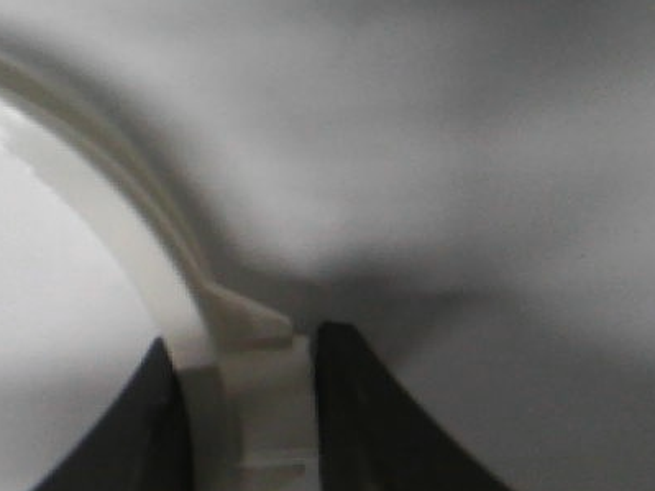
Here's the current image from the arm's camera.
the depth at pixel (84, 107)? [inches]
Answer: I'd say 4 inches.
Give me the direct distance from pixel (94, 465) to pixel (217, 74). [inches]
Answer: approx 2 inches
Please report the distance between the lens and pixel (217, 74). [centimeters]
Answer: I'd say 11 centimeters.
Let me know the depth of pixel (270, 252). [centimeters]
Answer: The depth is 12 centimeters.
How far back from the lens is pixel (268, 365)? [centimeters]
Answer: Somewhere near 11 centimeters.
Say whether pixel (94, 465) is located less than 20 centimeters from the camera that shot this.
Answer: yep
